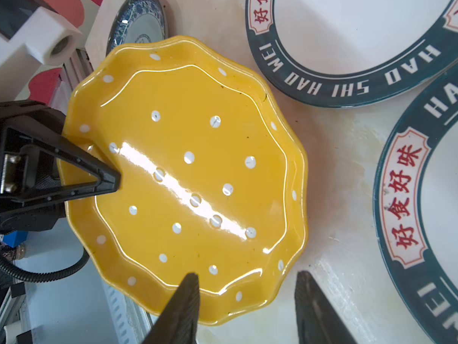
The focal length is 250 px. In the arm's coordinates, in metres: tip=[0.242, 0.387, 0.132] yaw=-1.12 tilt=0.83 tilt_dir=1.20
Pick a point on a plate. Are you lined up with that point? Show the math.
Plate: at (369, 4)
Going straight down, the gripper lands at: (339, 226)
Error right in the picture ≈ 0.028 m
Error up in the picture ≈ 0.153 m
Picture right, in the arm's axes = (cos(yaw), sin(yaw)) = (cos(-1.12), sin(-1.12)) = (0.436, -0.900)
Picture up, in the arm's axes = (-sin(yaw), cos(yaw)) = (0.900, 0.436)
Move = error right × picture right + error up × picture up = 0.028 × (0.436, -0.900) + 0.153 × (0.900, 0.436) = (0.150, 0.042) m
New position = tip + move = (0.242, 0.387) + (0.150, 0.042) = (0.392, 0.429) m
Length of the move = √(0.150² + 0.042²) = 0.156 m
Lined up (within 0.02 m)? 0.156 ≥ 0.02, so no
